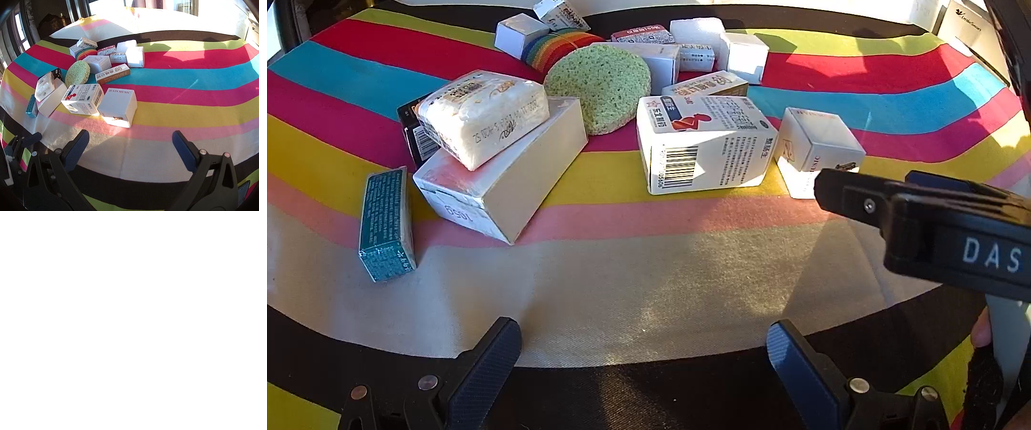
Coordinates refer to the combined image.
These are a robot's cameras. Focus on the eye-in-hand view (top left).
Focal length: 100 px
Operator: Find which of the surface at (69, 53) and the striped cloth located at (194, 97) lies farther from the camera.
1) the striped cloth located at (194, 97)
2) the surface at (69, 53)
Robot: 2)
Operator: From the camera's point of view, which is nearer: the surface at (195, 63) or the surface at (143, 173)?
1) the surface at (195, 63)
2) the surface at (143, 173)
Robot: 2)
Operator: Work out how far the surface at (87, 23) is from the camera's viewpoint.
1) 88.2 cm
2) 168.0 cm
3) 24.3 cm
4) 46.3 cm
Robot: 3)
Operator: which is nearer, the surface at (184, 38) or the surface at (109, 168)
1) the surface at (109, 168)
2) the surface at (184, 38)
Robot: 1)
Operator: Tell me how far into the scene the surface at (149, 42) sits, measured from the camera.
1) 26.2 cm
2) 43.3 cm
3) 15.9 cm
Robot: 1)
Operator: I need the actual distance from the striped cloth located at (194, 97) to the surface at (87, 23), not the on-screen one.
1) 38.9 cm
2) 23.2 cm
3) 8.3 cm
4) 13.8 cm
Robot: 1)
